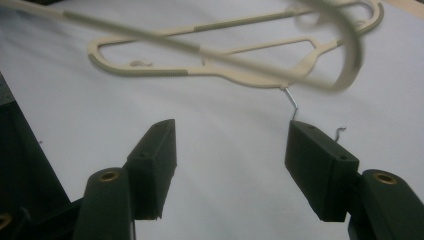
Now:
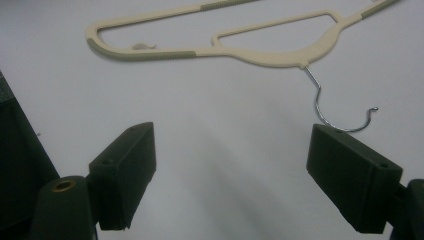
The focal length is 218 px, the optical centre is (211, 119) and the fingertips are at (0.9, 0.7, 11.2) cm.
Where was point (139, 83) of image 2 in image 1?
[135, 97]
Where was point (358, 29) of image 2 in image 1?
[333, 55]
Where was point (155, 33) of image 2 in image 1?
[151, 51]
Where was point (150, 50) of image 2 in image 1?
[147, 67]
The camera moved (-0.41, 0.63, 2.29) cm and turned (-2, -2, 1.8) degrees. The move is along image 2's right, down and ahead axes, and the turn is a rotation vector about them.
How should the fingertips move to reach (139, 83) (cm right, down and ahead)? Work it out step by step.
Same point in image 1: (135, 97)
Lens distortion: small
Corrected for the turn = (135, 97) rotated by (2, 2, -1.8) degrees = (142, 92)
Parallax in y = 92 - 83 = 9 px, too small to triangulate
Depth by eye ≈ 21.2 cm
Right of the camera = (x - centre x) * depth / focal length = (139 - 211) * 21.2 / 218 = -7.0 cm
Down from the camera = (y - centre y) * depth / focal length = (83 - 119) * 21.2 / 218 = -3.5 cm
Offset = (right, down, depth) - fingertips = (-7.0, -3.5, 21.2) - (0.9, 0.7, 11.2) = (-7.9, -4.2, 10.0) cm
Between the fingers? no
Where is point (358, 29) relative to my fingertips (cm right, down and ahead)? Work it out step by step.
Same point in image 1: (333, 55)
Lens distortion: small
Corrected for the turn = (333, 55) rotated by (2, 2, -1.8) degrees = (342, 41)
Parallax in x = 342 - 358 = -16 px
Pixels from centre = 342 - 211 = 131 px
Depth = (focal length * move right - pixels from centre * move ahead) / parallax = (218 * (-0.41) - 131 * 2.29) / (-16) = (-89.38 - 299.99) / (-16) = -389.37 / (-16) = 24.3 cm
Right of the camera ≈ 16.6 cm
Down from the camera ≈ -10.2 cm
Offset = (right, down, depth) - fingertips = (16.6, -10.2, 24.3) - (0.9, 0.7, 11.2) = (15.7, -10.9, 13.1) cm
Between the fingers? no
